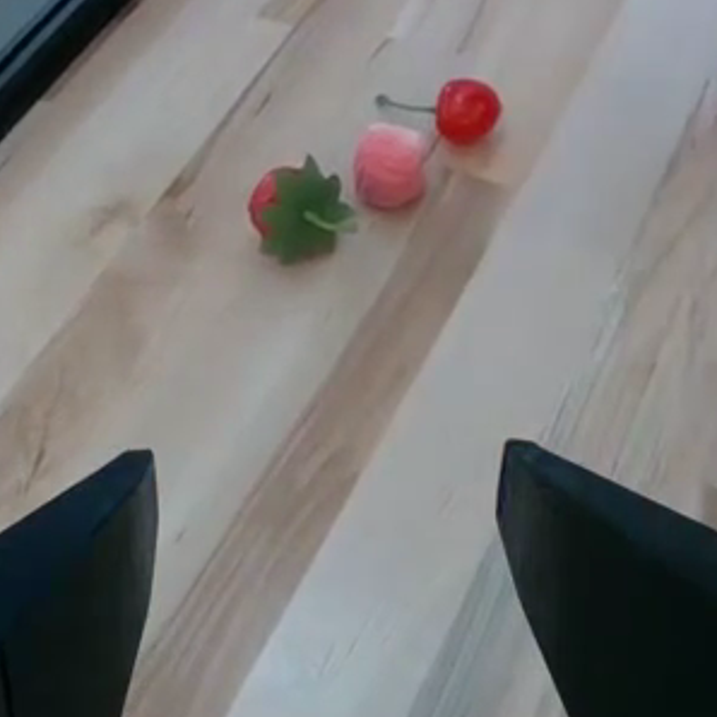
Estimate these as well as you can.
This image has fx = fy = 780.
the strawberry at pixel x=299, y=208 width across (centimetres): 3.4
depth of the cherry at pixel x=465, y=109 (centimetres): 29.6
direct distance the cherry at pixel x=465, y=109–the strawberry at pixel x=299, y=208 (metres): 0.078
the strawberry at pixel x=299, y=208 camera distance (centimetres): 27.8
